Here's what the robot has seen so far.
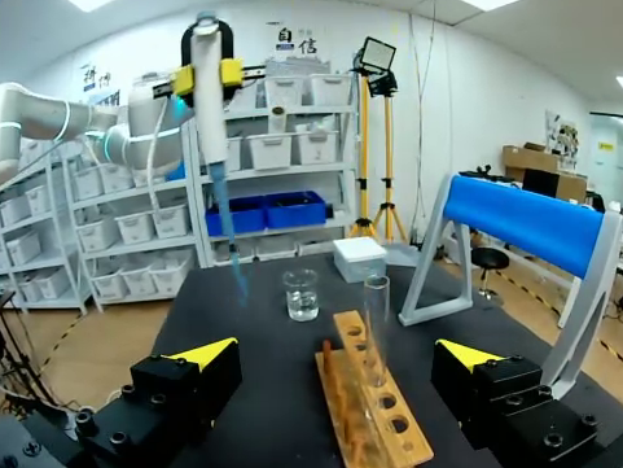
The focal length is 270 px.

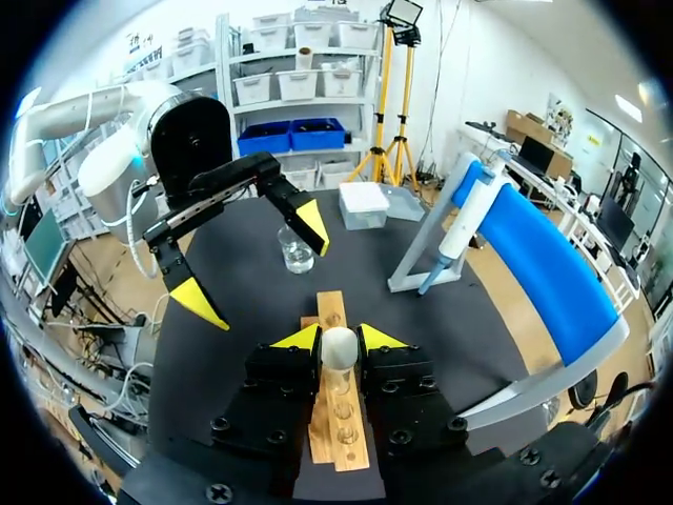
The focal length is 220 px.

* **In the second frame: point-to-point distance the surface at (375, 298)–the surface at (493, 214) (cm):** 26.0
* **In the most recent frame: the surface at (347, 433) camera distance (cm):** 17.2
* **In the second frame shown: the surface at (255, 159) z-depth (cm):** 17.3
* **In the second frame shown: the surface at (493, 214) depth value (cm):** 21.2
